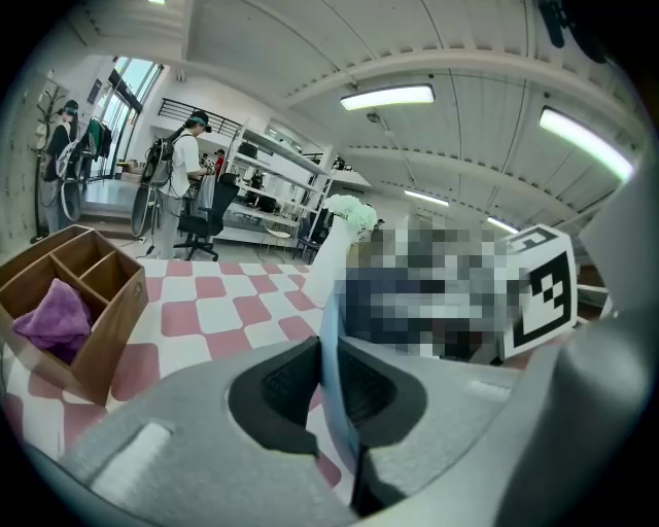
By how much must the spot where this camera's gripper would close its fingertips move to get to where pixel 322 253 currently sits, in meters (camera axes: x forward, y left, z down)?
(0.305, 0.017, -0.073)

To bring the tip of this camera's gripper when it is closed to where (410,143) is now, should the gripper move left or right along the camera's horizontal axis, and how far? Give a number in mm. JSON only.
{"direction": "right", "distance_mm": 1476}

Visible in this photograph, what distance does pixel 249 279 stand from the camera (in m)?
0.399

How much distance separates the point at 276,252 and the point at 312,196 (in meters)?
1.537

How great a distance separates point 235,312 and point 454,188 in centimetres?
428.2

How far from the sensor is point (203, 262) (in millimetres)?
367

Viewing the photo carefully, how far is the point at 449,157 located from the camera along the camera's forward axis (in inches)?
79.04

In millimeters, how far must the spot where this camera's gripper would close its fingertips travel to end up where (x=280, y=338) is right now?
201

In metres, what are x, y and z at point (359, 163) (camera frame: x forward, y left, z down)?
(3.535, -0.855, -2.496)

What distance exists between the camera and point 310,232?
3256mm

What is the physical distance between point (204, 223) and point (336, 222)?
187.3cm

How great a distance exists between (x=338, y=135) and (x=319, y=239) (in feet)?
7.721

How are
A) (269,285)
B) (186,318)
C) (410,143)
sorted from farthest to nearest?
(410,143), (269,285), (186,318)

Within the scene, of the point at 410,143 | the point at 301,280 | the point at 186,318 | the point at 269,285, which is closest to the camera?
the point at 186,318

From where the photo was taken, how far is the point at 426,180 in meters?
3.031

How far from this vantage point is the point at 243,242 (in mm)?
2779

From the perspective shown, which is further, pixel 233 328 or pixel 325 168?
pixel 325 168

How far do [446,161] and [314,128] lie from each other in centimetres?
265.8

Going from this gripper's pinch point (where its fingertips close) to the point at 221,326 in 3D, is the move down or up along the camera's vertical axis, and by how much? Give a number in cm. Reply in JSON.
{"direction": "down", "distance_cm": 6.0}

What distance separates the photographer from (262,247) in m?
2.947

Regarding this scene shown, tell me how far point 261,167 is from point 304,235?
1.453m

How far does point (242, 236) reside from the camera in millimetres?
2563

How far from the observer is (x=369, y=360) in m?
0.073

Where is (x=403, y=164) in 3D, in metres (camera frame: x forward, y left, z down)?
(2.788, -1.625, -2.054)

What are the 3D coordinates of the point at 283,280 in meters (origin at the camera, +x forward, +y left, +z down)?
(0.470, 0.132, 0.060)

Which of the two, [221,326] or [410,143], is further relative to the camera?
[410,143]

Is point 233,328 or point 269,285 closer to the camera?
point 233,328
